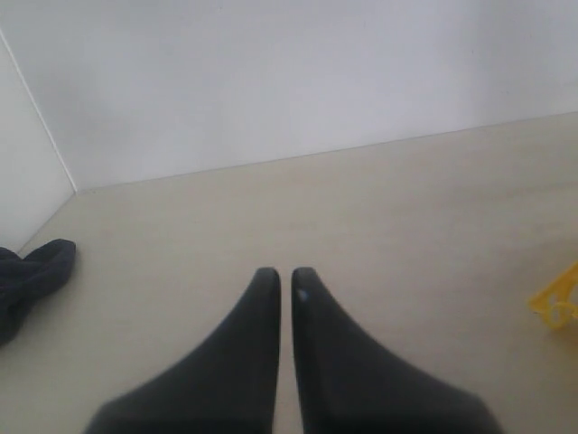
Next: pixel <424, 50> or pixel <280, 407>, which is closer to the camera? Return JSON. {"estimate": "pixel <280, 407>"}
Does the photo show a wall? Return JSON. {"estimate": true}
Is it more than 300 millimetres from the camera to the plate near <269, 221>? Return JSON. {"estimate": null}
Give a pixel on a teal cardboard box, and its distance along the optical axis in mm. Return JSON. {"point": null, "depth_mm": null}
